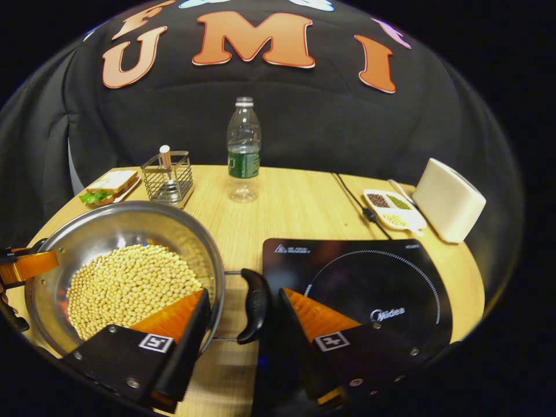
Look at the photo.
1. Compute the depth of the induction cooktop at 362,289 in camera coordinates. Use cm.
17.9
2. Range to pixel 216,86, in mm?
392
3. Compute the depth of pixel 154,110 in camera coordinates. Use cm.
39.8
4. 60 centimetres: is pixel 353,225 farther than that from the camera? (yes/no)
no
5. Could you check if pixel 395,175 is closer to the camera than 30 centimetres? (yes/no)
no
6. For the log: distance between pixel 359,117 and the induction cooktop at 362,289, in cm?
55.3
